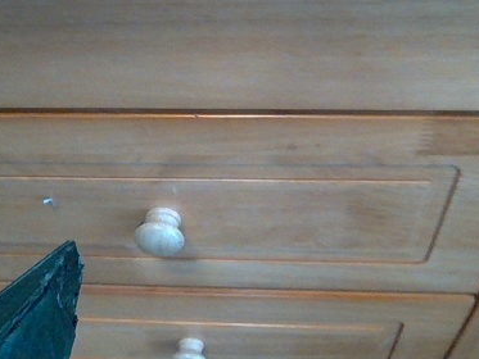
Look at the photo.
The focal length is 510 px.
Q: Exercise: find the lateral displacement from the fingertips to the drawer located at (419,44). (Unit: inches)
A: About 2.3 inches right, I think.
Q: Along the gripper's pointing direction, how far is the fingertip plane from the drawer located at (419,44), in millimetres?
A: Roughly 103 millimetres ahead of the tips.
